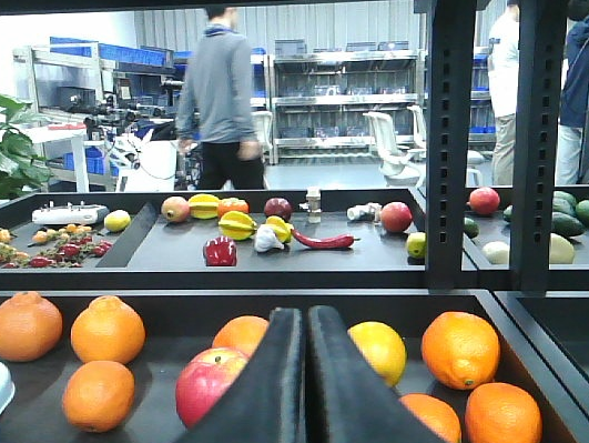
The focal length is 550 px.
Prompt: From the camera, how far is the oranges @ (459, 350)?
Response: About 64.5 centimetres.

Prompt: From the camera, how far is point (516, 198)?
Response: About 81.3 centimetres.

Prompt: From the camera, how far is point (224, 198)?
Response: About 153.2 centimetres.

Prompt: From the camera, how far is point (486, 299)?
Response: About 77.2 centimetres.

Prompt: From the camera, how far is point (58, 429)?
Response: About 63.1 centimetres.

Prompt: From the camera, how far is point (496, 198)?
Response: About 139.5 centimetres.

